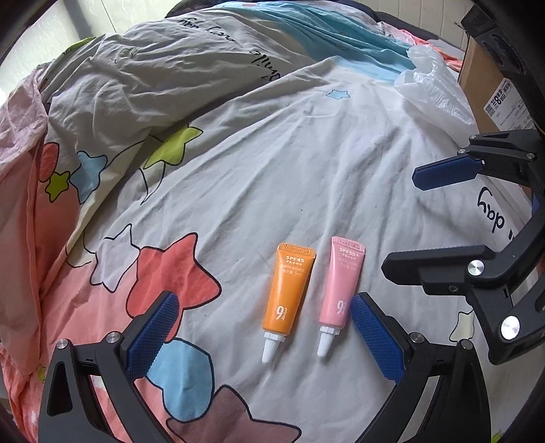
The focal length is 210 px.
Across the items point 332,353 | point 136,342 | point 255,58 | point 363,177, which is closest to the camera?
point 136,342

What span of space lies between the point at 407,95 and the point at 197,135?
0.239 m

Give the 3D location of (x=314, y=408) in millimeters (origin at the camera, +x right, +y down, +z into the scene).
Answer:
(30, 103, 90)

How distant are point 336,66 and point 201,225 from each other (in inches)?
13.26

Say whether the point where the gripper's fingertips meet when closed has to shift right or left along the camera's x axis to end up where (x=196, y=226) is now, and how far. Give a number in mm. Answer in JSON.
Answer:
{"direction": "left", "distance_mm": 51}

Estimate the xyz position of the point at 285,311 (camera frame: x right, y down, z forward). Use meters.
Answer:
(0.012, 0.043, 0.110)

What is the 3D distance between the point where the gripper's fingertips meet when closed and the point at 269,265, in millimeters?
15

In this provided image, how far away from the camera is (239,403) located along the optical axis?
3.78 inches

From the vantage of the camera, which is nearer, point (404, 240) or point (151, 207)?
point (404, 240)

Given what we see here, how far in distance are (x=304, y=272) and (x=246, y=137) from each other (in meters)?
0.140

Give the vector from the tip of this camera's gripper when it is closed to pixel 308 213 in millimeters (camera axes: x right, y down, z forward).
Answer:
(30, -49, 13)

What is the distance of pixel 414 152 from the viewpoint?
0.510 ft

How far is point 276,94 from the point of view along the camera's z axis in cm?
21.0

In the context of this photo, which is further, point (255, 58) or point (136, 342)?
point (255, 58)

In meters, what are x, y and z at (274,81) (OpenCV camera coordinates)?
(0.012, -0.187, 0.210)

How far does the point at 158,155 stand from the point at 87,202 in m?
0.097

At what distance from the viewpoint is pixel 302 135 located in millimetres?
179

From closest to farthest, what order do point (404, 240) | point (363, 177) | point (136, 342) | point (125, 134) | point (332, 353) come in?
point (136, 342) < point (332, 353) < point (404, 240) < point (363, 177) < point (125, 134)

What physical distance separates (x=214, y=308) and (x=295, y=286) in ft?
0.173

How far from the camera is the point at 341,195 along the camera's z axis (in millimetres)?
145

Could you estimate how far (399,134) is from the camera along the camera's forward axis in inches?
6.59

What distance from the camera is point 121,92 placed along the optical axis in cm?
15.2

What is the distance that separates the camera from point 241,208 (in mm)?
153

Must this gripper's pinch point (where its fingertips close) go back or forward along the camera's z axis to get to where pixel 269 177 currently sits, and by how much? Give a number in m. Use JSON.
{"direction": "forward", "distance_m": 0.031}

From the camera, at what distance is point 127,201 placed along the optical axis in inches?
6.94

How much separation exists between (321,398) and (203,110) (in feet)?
0.913
